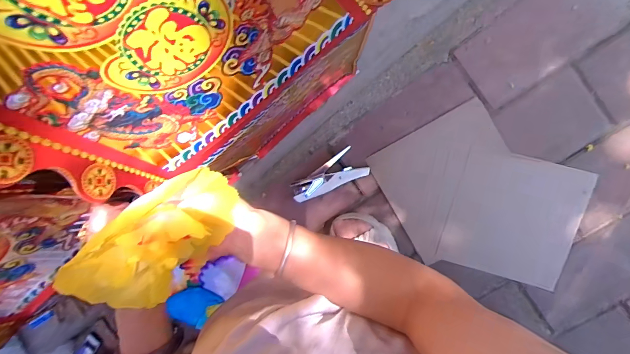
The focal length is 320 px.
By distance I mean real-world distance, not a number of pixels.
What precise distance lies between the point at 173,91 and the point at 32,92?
0.090m

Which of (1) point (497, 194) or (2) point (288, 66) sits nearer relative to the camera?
(2) point (288, 66)

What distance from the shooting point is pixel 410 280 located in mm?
319

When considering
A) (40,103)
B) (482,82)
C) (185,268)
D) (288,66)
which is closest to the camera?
(40,103)

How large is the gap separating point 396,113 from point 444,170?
0.152 metres

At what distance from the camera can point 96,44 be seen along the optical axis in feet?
0.607

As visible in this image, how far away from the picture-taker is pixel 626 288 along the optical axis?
2.056ft

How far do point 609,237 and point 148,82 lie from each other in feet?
2.690

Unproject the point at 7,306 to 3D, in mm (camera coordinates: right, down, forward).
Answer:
(-349, 147, 363)

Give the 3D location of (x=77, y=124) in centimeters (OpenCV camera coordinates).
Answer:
(-16.6, -3.7, 22.3)

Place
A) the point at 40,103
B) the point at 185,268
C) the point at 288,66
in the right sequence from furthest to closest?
the point at 185,268
the point at 288,66
the point at 40,103

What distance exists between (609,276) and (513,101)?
0.396 metres

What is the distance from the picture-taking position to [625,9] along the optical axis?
56.5 centimetres

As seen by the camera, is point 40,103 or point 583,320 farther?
point 583,320

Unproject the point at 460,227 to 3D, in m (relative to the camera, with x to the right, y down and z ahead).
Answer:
(0.296, 0.103, 0.652)

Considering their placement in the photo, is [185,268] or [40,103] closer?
[40,103]

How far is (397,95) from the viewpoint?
2.138ft

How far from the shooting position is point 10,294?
0.350m

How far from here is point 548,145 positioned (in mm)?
611

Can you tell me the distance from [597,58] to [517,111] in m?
0.157

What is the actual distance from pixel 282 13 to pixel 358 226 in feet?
1.532

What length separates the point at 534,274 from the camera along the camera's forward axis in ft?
2.102

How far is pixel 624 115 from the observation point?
23.17 inches
